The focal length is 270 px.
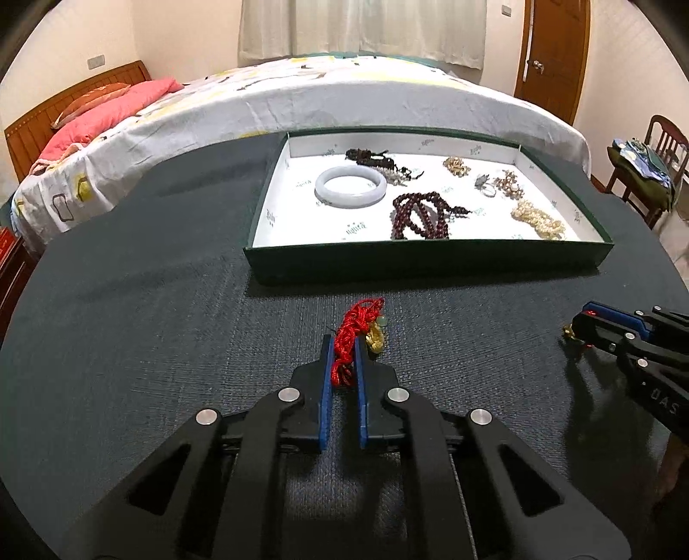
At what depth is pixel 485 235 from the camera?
0.206m

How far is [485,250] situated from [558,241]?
0.230 ft

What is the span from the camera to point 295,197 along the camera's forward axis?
24.2 centimetres

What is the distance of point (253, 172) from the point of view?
296 mm

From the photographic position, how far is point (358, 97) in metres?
0.405

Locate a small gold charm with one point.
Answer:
[376,340]

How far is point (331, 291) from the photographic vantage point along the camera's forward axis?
17.2cm

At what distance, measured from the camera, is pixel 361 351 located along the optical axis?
10.2cm

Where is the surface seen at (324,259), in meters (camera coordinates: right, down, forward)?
(-0.012, -0.011, 0.157)

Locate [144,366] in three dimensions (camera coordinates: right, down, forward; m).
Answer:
(-0.133, 0.058, 0.132)

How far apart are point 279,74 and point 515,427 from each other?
0.931 meters

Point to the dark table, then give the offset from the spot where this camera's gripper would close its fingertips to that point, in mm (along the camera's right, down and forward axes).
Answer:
[129,302], offset (-177, -15, 35)

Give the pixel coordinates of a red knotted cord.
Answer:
[347, 340]

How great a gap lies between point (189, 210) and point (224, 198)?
42 mm

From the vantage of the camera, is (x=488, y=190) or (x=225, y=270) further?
(x=488, y=190)

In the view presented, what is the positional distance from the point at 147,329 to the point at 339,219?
0.575 ft

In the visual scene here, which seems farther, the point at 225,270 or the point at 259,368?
the point at 225,270

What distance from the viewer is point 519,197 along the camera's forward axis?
0.248 meters

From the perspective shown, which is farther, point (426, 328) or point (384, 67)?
point (384, 67)

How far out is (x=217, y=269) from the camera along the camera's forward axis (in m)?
0.186
